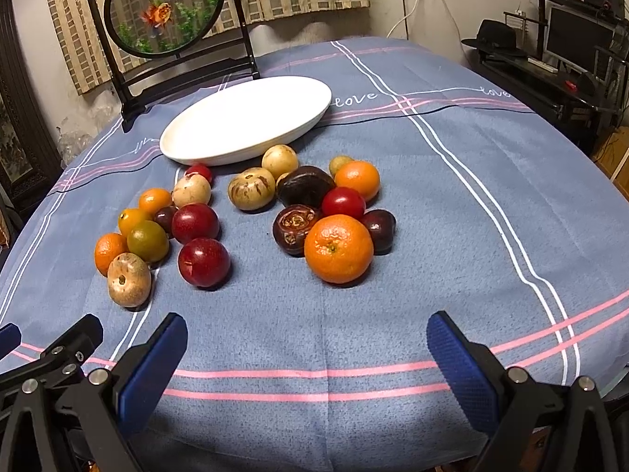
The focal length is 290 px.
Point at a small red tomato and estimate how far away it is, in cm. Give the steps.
Location: (342, 201)
Edges: (322, 200), (365, 204)
Apparent size = sqrt((365 - 322)^2 + (204 - 200)^2) = 43 px
True size ≈ 3.3 cm
Distance from the camera = focal length * true size / apparent size = 290 * 3.3 / 43 = 22.3 cm
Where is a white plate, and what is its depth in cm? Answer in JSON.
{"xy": [233, 125], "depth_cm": 41.0}
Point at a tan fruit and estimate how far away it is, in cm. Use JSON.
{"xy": [129, 277], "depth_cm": 20.1}
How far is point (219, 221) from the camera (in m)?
0.268
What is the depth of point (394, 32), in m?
1.045
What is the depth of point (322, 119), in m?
0.375
